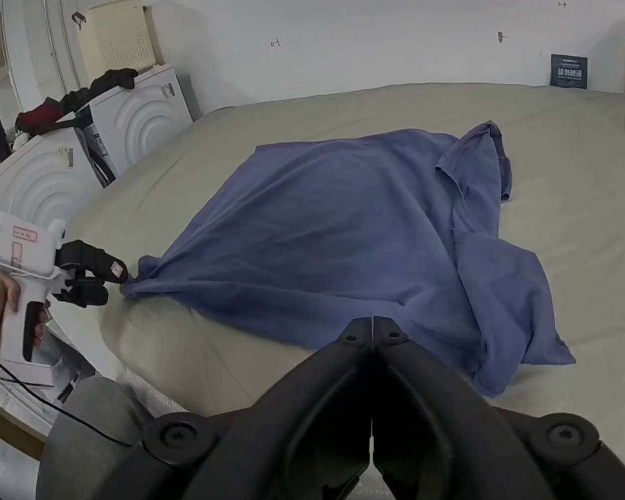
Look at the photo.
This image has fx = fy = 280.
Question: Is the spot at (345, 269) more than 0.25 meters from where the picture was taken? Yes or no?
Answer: yes

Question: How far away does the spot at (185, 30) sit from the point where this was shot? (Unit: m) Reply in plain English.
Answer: Somewhere near 1.145 meters.

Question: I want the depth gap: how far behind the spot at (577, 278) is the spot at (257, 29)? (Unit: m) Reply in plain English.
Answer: 0.806 meters.

